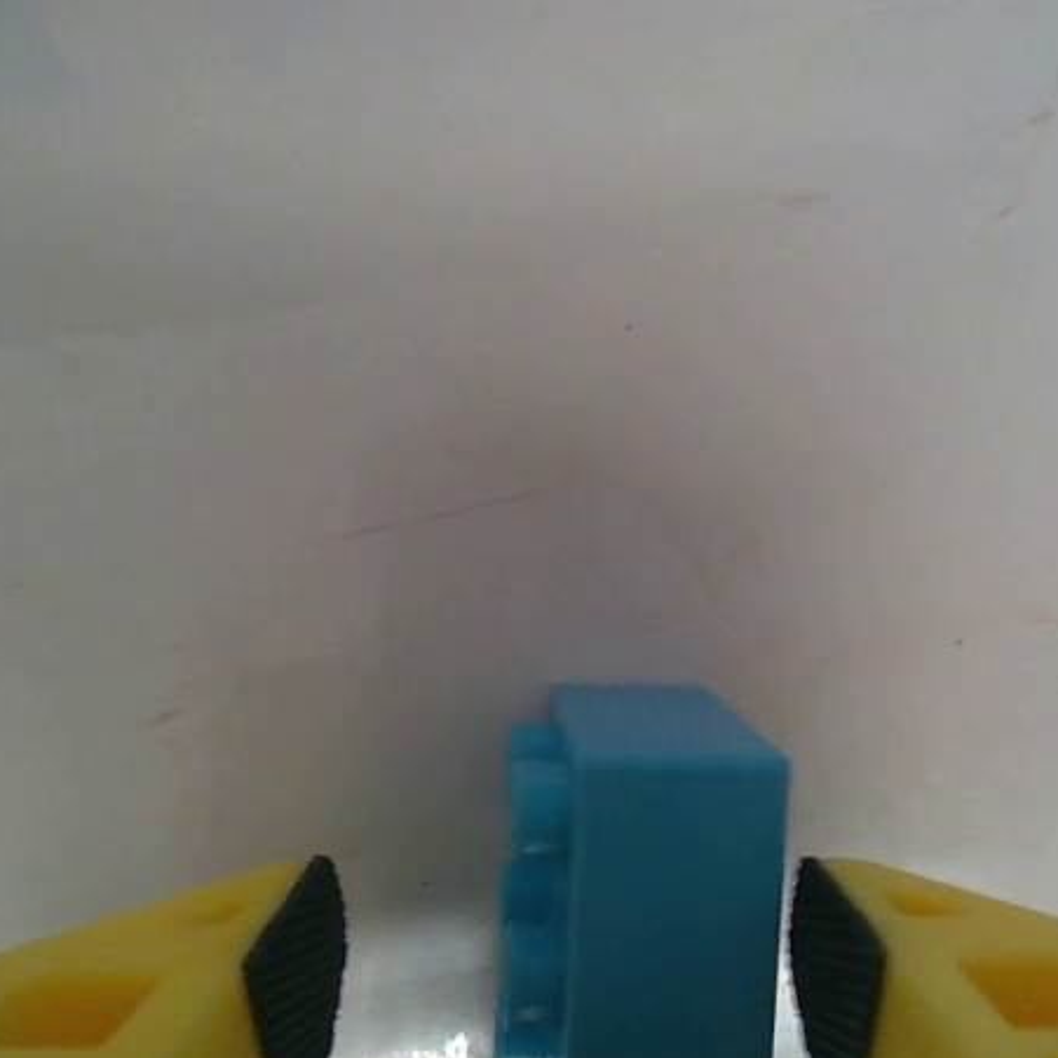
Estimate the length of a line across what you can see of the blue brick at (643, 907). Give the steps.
Actual size ≈ 2.8 cm
Endpoints: (502, 901), (781, 914)
Size in pixels = √((781 - 502)² + (914 - 901)²) = 279 px
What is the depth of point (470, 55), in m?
0.105
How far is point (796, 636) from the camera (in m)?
0.113
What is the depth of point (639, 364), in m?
0.109
